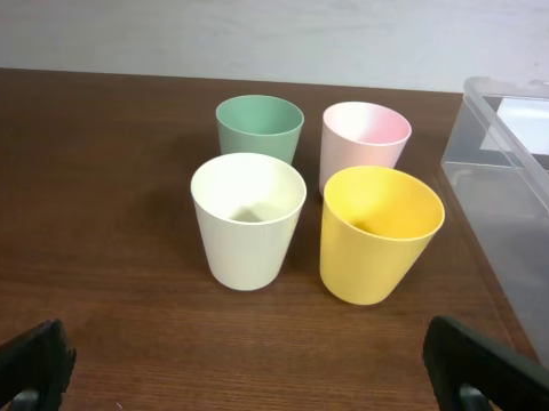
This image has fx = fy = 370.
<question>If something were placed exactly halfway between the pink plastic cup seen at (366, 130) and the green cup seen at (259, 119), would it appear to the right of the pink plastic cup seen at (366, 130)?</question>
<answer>No.</answer>
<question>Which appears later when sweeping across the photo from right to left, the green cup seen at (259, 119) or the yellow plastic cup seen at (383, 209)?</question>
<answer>The green cup.</answer>
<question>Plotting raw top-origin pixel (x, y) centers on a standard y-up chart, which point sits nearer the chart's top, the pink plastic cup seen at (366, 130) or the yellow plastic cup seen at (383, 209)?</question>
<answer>The yellow plastic cup.</answer>
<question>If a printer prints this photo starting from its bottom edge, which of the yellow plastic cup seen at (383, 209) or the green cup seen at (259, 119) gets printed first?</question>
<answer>The yellow plastic cup.</answer>
